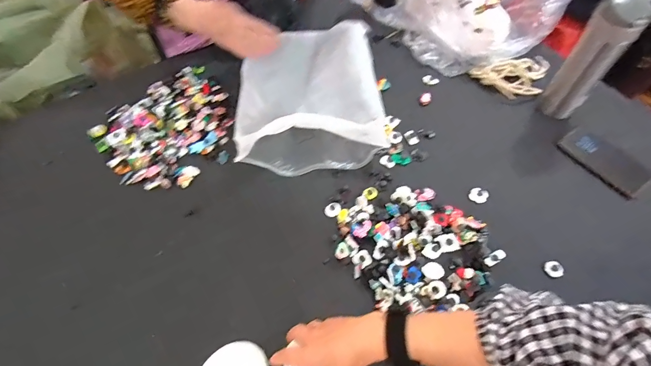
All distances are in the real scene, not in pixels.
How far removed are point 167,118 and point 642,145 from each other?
3.047 ft

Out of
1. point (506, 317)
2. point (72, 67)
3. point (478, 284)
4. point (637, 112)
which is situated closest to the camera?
point (506, 317)

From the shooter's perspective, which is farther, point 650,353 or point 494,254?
point 494,254

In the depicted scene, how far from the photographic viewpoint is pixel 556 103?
2.160 ft

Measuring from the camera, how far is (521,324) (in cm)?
27.8

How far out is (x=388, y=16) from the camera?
815mm

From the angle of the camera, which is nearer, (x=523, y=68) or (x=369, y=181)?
(x=369, y=181)

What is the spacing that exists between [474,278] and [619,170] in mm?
369

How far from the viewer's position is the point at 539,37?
73.6cm

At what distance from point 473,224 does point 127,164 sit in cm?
65.4

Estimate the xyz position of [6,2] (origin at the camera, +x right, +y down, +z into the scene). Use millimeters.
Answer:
(-1098, -622, 1174)

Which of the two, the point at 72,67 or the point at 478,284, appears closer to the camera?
the point at 478,284

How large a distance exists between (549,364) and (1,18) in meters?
1.73

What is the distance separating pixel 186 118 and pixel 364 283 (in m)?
0.49

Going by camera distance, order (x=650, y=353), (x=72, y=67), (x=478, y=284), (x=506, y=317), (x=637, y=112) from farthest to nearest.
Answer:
1. (x=72, y=67)
2. (x=637, y=112)
3. (x=478, y=284)
4. (x=506, y=317)
5. (x=650, y=353)

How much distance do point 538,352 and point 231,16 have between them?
0.69 metres

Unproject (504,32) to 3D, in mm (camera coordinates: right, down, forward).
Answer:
(374, -316, 715)

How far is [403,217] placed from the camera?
0.58 meters

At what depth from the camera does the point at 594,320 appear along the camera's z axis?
0.26 m

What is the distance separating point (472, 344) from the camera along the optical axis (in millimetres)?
304

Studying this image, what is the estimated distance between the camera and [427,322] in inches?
12.91

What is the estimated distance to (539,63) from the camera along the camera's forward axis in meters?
0.73

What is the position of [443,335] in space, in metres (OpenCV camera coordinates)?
(0.110, 0.142, 0.317)
